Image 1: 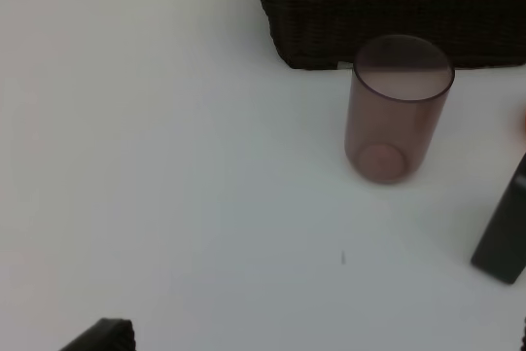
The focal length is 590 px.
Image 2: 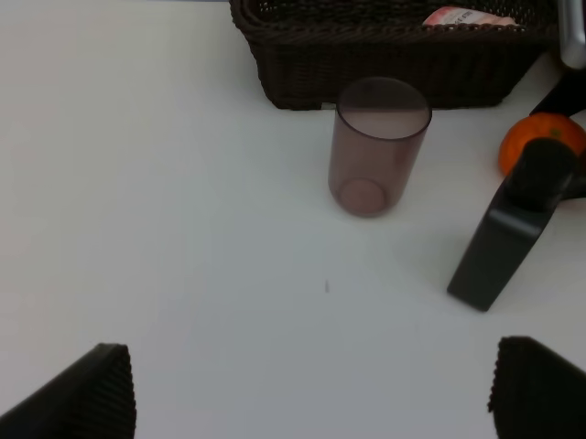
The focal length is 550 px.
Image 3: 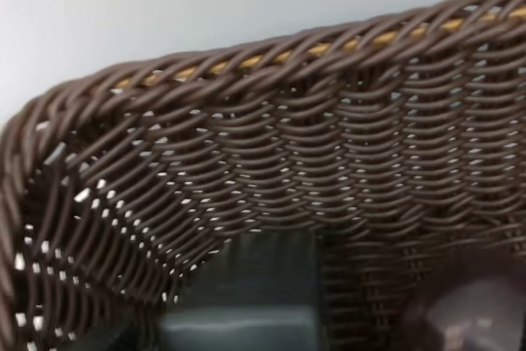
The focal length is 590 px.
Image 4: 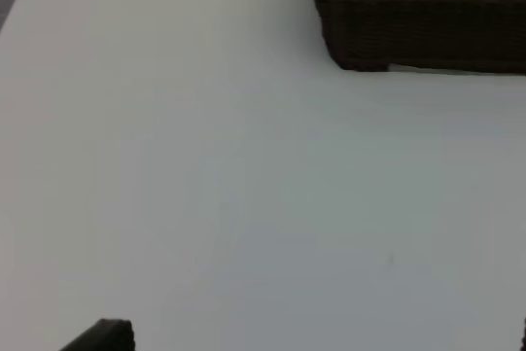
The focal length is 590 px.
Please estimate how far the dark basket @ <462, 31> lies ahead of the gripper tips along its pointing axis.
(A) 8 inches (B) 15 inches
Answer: (B) 15 inches
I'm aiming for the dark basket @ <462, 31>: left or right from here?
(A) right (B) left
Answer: (A) right
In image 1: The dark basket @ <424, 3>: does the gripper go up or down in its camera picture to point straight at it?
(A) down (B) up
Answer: (B) up
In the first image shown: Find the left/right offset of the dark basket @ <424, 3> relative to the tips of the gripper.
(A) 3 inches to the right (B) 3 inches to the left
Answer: (A) 3 inches to the right
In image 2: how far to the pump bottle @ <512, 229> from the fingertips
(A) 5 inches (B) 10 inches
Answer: (B) 10 inches
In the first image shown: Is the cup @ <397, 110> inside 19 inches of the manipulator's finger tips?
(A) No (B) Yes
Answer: (B) Yes
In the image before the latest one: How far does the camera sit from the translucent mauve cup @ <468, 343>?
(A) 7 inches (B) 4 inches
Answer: (A) 7 inches
